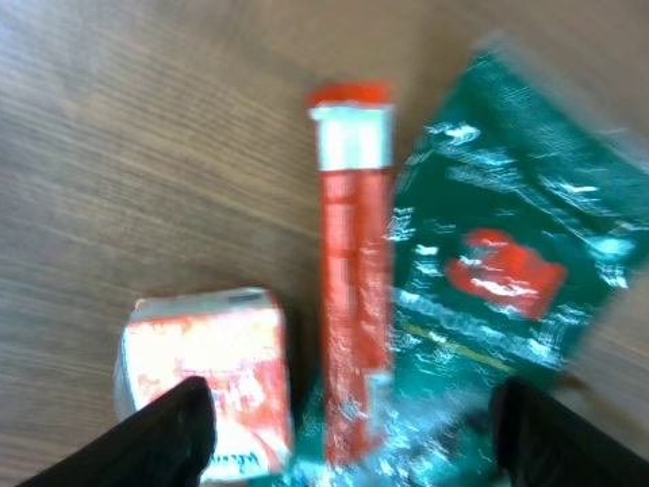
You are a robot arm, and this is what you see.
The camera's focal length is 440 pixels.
### If every pixel's y is replaced by the image height minus y, which side of the glove packet at column 534, row 257 does the tube land on, right or left?
[A] left
[B] right
A

### If the glove packet at column 534, row 257 were reflected across the gripper in the camera view, which side of the gripper would it end up on, right or left?
[A] right
[B] left
B

### For someone standing behind the camera and looking the same way, is the small box at column 203, row 357 to their right or left?
[A] left
[B] right
A

